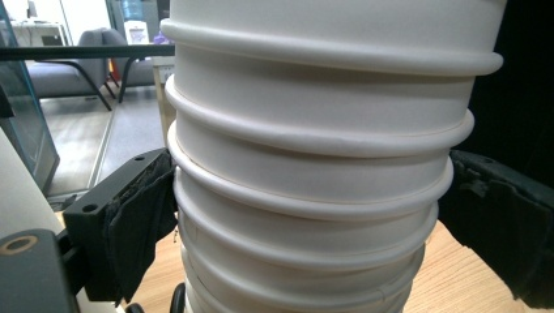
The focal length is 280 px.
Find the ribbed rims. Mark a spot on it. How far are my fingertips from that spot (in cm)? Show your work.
Where the fingertips would meet: at (302, 161), depth ≈ 11.2 cm
Ribbed rims: at (314, 196), depth ≈ 5.1 cm
Forward = object depth - fingertip depth = 5.1 - 11.2 = -6.1 cm
Right of the fingertips ≈ -0.3 cm
Down from the fingertips ≈ 0.5 cm
Distance = √(forward² + right² + down²) = √((-6.1)² + (-0.3)² + 0.5²) = 6.1 cm
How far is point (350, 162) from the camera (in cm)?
4.9
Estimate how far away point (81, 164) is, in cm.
183.2
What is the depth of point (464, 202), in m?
0.084
